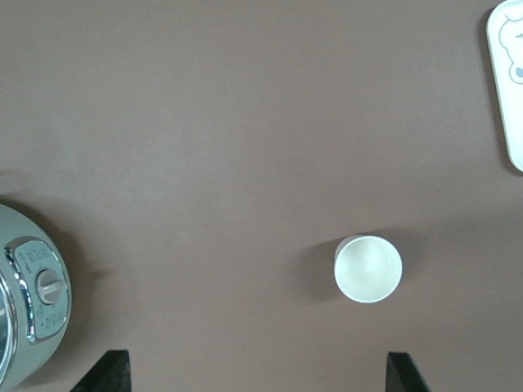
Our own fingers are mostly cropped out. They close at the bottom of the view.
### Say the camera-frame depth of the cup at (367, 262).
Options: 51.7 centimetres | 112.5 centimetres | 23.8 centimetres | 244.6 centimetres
51.7 centimetres

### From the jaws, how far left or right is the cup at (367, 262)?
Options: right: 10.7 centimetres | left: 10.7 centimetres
right: 10.7 centimetres

